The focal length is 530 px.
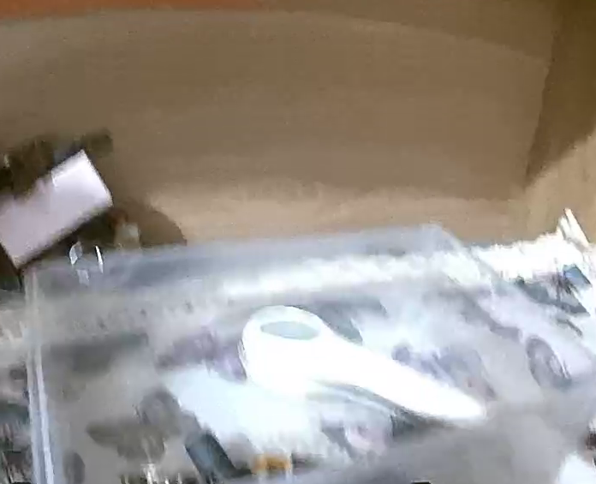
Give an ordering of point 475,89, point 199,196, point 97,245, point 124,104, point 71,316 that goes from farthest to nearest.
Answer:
point 475,89 → point 199,196 → point 124,104 → point 97,245 → point 71,316

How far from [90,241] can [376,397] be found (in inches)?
7.78

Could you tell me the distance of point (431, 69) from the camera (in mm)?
438

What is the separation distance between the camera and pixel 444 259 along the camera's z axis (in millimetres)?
339

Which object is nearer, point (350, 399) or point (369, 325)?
point (350, 399)

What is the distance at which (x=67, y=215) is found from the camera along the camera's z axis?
0.291 m

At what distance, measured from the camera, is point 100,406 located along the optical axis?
0.256 m

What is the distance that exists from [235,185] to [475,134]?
243 mm

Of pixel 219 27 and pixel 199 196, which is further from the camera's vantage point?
pixel 199 196

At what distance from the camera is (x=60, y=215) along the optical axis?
290mm

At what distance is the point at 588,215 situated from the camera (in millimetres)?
463

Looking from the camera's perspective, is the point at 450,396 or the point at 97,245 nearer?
the point at 450,396

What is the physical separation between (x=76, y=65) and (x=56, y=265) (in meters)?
0.157

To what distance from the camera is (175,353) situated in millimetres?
306

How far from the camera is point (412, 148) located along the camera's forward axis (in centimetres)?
46.9

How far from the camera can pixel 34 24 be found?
0.979 ft

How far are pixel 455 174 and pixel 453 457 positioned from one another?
362 millimetres

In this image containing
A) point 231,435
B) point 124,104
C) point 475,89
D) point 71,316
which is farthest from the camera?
point 475,89

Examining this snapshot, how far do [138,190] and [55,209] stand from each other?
0.099 metres

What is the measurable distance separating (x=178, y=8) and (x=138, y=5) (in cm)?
2.8

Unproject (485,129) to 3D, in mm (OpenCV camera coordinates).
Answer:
(186, -116, 491)

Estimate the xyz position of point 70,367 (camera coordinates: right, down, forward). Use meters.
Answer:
(-0.132, 0.071, 0.279)

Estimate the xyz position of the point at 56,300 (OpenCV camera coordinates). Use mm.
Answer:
(-130, 28, 262)
